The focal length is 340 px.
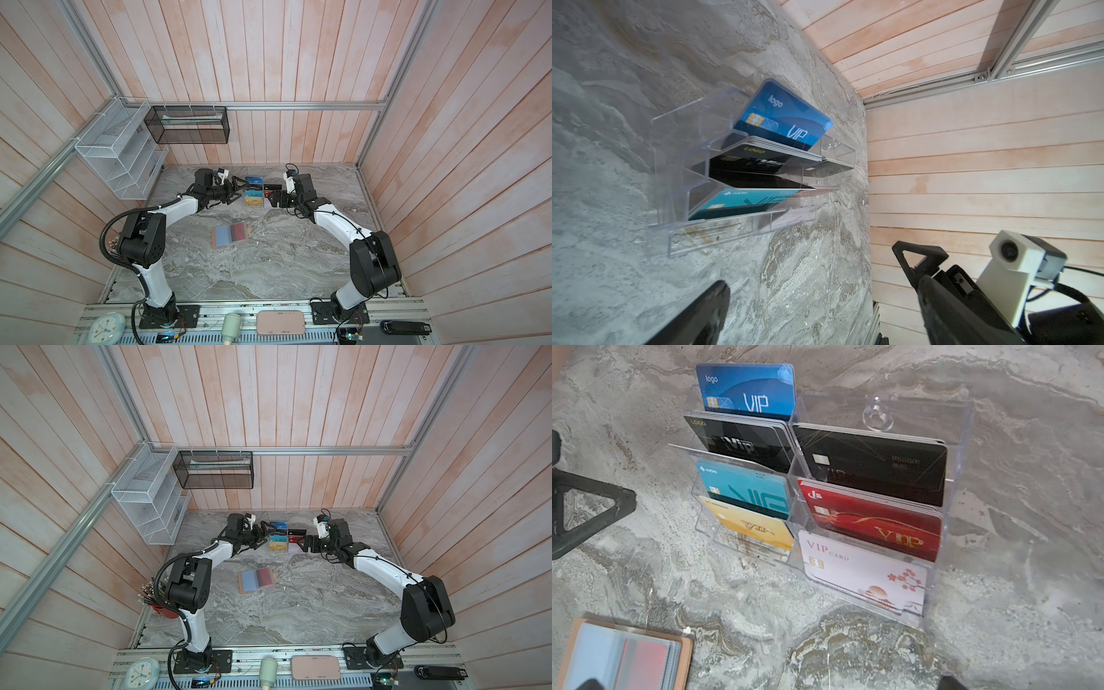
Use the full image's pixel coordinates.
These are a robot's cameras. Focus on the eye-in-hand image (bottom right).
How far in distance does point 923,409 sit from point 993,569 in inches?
5.12

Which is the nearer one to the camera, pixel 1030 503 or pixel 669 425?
pixel 1030 503

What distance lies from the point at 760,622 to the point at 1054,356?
0.975 ft

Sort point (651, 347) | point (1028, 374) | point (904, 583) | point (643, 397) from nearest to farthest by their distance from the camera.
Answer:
point (904, 583)
point (1028, 374)
point (643, 397)
point (651, 347)

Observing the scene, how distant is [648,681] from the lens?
0.905ft

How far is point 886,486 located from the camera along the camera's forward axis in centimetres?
21.9

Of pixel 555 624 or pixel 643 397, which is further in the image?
pixel 643 397

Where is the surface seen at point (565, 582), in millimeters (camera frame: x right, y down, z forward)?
(-317, 74, 362)

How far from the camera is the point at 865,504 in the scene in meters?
0.21

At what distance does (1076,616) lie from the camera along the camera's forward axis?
229 millimetres

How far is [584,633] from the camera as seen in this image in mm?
315

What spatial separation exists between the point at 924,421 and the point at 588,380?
1.745ft

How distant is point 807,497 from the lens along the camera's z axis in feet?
0.76

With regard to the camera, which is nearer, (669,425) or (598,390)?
(669,425)

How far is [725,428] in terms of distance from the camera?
0.773 feet

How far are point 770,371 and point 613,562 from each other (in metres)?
0.28

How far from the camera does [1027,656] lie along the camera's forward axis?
228 mm

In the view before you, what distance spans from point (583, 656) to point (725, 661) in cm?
16.2

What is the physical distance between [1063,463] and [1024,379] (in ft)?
0.23

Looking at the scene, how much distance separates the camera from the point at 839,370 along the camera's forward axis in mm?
341

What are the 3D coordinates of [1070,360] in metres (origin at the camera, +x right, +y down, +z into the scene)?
(0.172, -0.108, 0.279)

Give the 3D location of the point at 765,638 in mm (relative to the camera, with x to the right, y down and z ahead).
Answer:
(-53, 91, 274)

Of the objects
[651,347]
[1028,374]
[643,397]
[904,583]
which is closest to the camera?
[904,583]
